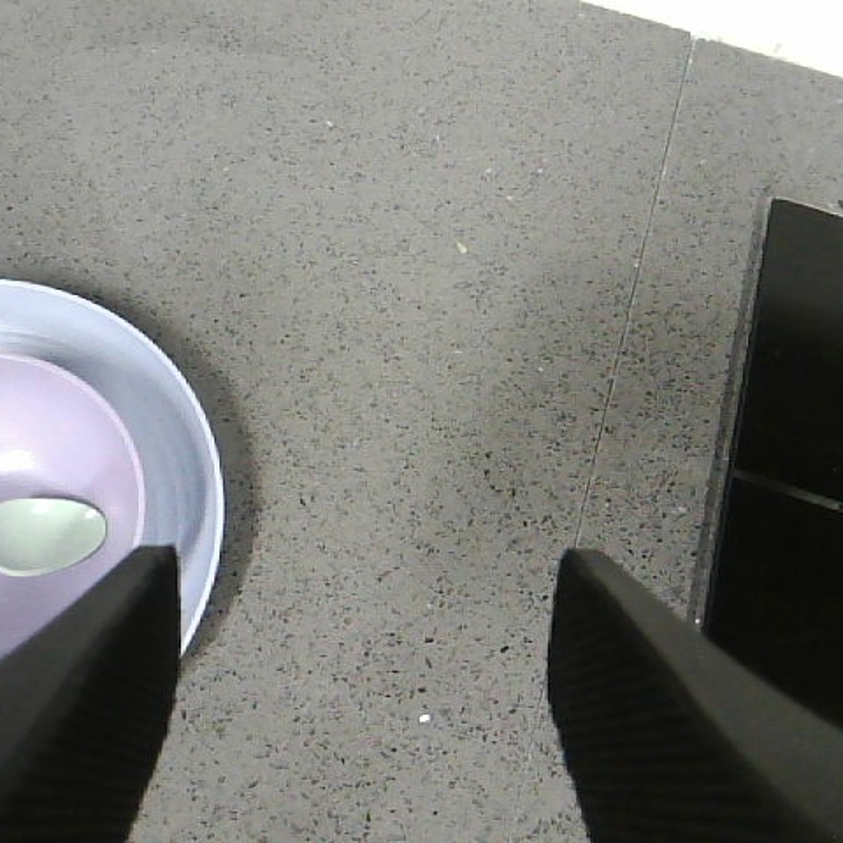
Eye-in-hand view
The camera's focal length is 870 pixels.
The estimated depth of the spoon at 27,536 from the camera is 14.1 inches.
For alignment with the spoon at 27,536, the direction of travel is left.
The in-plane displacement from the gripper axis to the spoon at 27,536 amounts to 5.5 inches to the left and 4.4 inches down.
